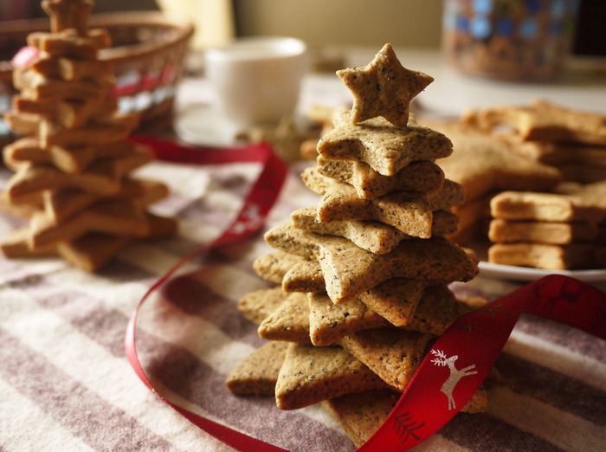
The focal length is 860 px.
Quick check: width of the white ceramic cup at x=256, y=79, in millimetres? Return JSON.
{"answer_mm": 76}
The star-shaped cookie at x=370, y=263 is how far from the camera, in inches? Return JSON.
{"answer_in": 13.5}
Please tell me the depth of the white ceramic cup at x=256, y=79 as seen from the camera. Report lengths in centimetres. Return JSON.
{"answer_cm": 64.3}
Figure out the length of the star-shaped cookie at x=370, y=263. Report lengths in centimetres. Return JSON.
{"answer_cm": 8.7}
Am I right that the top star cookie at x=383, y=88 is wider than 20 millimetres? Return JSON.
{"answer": true}
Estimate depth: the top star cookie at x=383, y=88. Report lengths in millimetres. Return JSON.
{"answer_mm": 341}
